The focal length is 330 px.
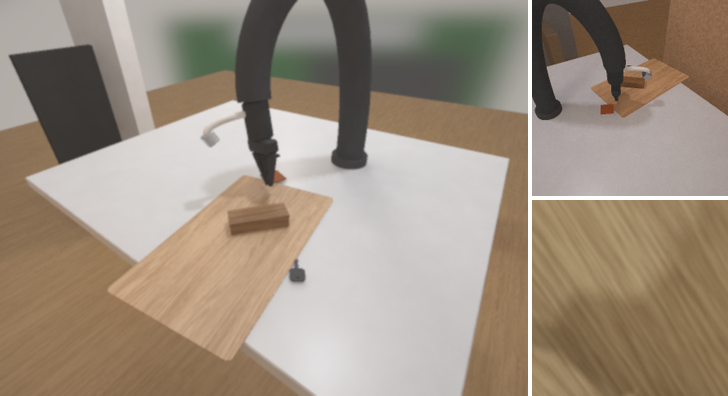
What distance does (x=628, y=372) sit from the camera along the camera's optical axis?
0.483ft

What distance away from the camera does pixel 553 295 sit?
0.14 m

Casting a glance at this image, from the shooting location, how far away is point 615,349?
0.14m

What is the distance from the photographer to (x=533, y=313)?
14.9cm

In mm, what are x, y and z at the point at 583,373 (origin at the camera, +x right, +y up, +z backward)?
(-22, -36, -154)

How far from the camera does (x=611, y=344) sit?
0.14m

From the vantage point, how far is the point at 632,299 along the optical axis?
0.14 meters

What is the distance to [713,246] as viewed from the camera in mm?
120

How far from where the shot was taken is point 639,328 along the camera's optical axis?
0.14 meters

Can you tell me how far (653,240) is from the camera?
0.12 metres
